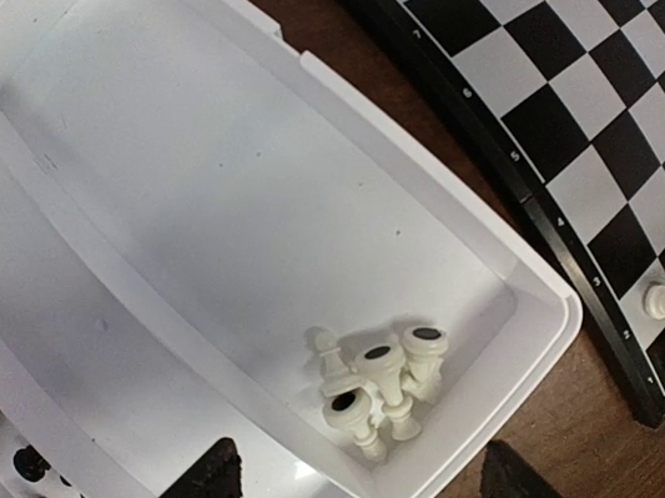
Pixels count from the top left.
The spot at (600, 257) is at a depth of 15.4cm.
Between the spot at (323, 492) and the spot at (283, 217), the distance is 11.9cm.
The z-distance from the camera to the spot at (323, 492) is 16.3cm.
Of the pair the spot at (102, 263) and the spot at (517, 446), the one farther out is the spot at (517, 446).
